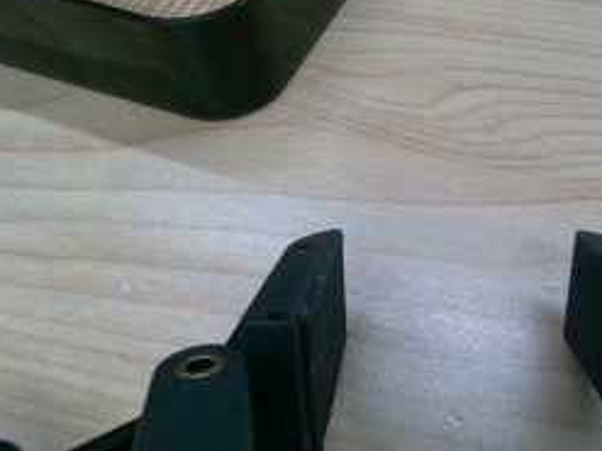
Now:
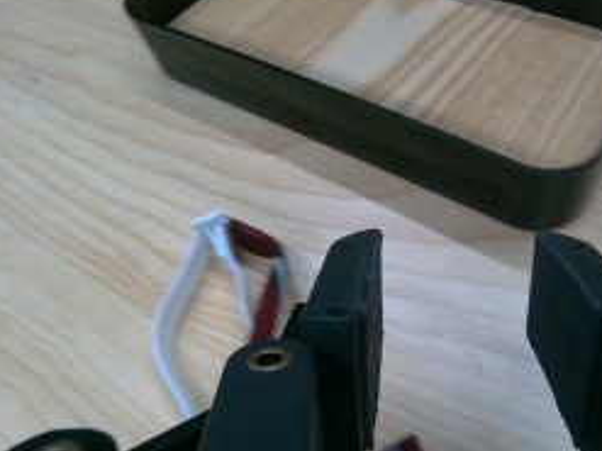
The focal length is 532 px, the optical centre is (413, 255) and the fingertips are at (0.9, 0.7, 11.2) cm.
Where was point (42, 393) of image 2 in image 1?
out of view
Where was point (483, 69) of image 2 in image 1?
out of view
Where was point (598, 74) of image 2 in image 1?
out of view
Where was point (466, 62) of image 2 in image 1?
out of view
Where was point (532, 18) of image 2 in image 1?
out of view
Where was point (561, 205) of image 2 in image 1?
[250, 85]
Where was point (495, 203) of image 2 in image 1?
[172, 93]
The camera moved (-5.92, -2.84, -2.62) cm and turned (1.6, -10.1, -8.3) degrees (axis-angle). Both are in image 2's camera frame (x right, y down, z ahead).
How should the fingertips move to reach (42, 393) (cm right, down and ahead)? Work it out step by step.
Same point in image 1: out of view, so can't triangulate
Estimated depth ≈ 15.6 cm
Right of the camera = (x − centre x) × depth ÷ focal length = (42 − 413) × 15.6 ÷ 532 = -10.9 cm
Down from the camera = (y − centre y) × depth ÷ focal length = (393 − 255) × 15.6 ÷ 532 = 4.0 cm
Offset = (right, down, depth) − fingertips = (-10.9, 4.0, 15.6) − (0.9, 0.7, 11.2) = (-11.8, 3.3, 4.4) cm
Between the fingers? no
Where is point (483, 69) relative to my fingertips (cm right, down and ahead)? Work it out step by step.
Same point in image 1: out of view, so can't triangulate
Estimated depth ≈ 20.1 cm
Right of the camera = (x − centre x) × depth ÷ focal length = (483 − 413) × 20.1 ÷ 532 = 2.6 cm
Down from the camera = (y − centre y) × depth ÷ focal length = (69 − 255) × 20.1 ÷ 532 = -7.0 cm
Offset = (right, down, depth) − fingertips = (2.6, -7.0, 20.1) − (0.9, 0.7, 11.2) = (1.7, -7.7, 8.9) cm
Between the fingers? no
